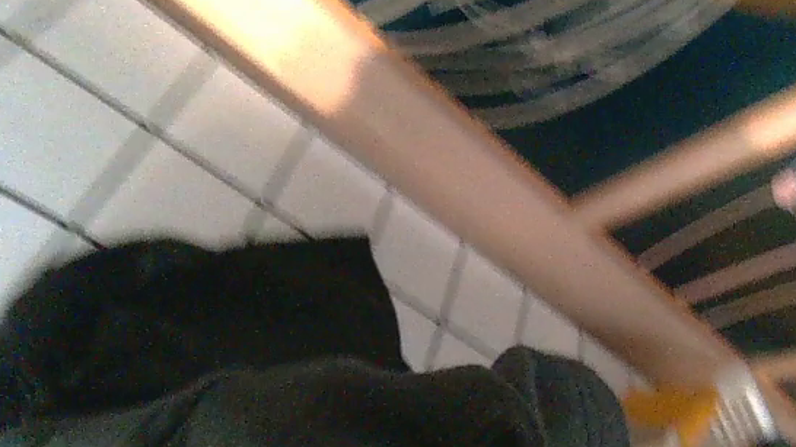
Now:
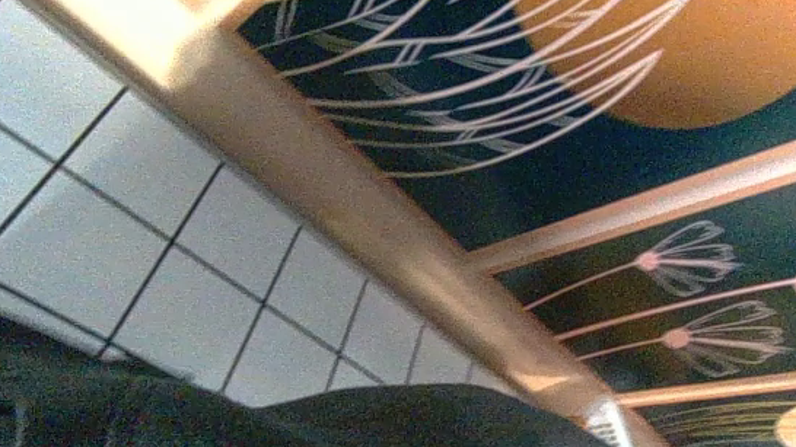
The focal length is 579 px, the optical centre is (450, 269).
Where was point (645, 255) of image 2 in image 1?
[784, 187]
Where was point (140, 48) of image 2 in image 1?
[228, 15]
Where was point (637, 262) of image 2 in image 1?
[776, 198]
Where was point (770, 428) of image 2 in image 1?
out of view
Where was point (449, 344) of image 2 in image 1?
[560, 315]
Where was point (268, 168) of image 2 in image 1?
[360, 132]
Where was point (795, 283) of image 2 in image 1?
out of view
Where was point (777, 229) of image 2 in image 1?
out of view
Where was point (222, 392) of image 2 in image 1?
hidden
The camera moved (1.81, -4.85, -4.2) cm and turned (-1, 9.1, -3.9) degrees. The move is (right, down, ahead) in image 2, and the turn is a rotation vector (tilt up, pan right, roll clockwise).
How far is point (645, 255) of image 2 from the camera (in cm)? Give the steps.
Match in image 1: (784, 187)
Lens distortion: small
With the camera's turn undone = (784, 187) rotated by (1, -9.1, 3.9) degrees = (676, 201)
Shift in y = 201 - 255 = -54 px
Pixels from centre = 201 - 269 = -68 px
Depth = (focal length * move down - pixels from centre * move ahead) / shift = (579 * (-4.85) - (-68) * (-4.2)) / (-54) = (-2808.15 - 285.6) / (-54) = -3093.75 / (-54) = 57.3 cm
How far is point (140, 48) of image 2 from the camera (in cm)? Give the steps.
Match in image 1: (228, 15)
Lens distortion: small
With the camera's turn undone = (228, 15) rotated by (1, -9.1, 3.9) degrees = (133, -36)
Shift in y = -36 - 48 = -84 px
Pixels from centre = -36 - 269 = -305 px
Depth = (focal length * move down - pixels from centre * move ahead) / shift = (579 * (-4.85) - (-305) * (-4.2)) / (-84) = (-2808.15 - 1281) / (-84) = -4089.15 / (-84) = 48.7 cm
